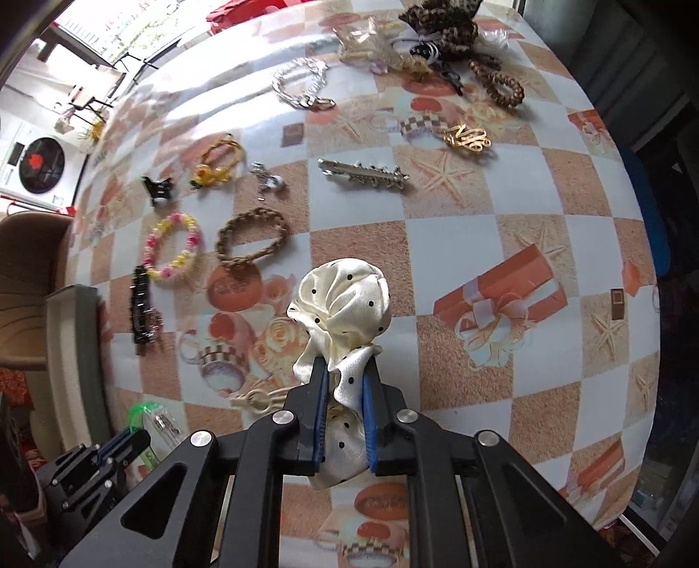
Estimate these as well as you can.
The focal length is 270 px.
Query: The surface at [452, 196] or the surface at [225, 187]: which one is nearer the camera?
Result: I'd say the surface at [452, 196].
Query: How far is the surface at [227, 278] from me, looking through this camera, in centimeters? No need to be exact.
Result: Estimated at 19 centimeters.
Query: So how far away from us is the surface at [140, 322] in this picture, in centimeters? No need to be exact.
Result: Approximately 20 centimeters.
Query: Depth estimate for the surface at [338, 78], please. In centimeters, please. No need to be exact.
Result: 19 centimeters, roughly.
